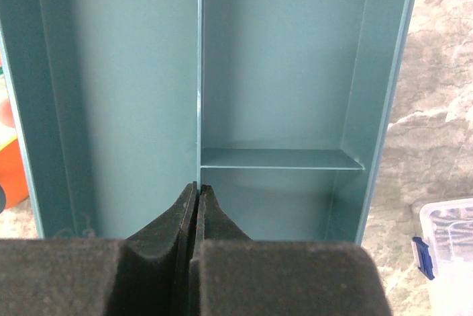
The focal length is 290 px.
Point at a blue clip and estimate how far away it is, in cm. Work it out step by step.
Location: (421, 247)
Edge pixels: (419, 237), (428, 279)
Size in the image = √((428 − 419)² + (279 − 237)²) = 43 px
Physical size ≈ 3.2 cm
Distance = focal length × physical size ÷ size in the image = 290 × 3.2 ÷ 43 = 21.6 cm
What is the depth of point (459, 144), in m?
0.25
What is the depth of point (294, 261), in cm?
3.2
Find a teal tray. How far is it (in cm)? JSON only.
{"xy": [223, 90], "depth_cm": 14.5}
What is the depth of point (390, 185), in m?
0.27
